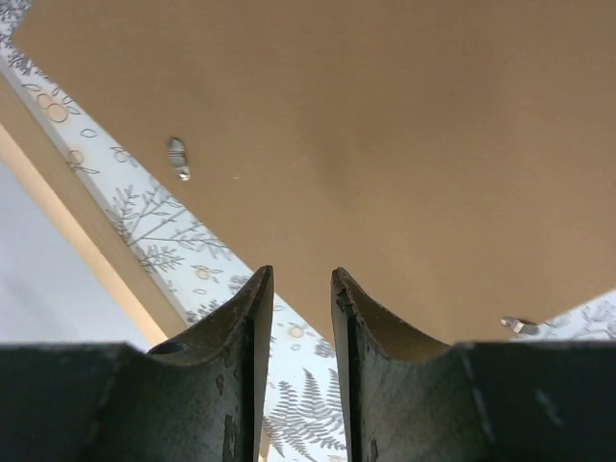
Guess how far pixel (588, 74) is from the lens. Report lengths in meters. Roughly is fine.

0.16 meters

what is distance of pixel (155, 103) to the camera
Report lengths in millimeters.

188 millimeters

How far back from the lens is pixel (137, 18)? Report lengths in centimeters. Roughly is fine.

17 centimeters

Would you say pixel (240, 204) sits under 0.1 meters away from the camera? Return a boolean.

false

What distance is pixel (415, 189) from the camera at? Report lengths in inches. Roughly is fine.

8 inches

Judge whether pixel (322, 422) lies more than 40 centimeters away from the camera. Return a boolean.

false

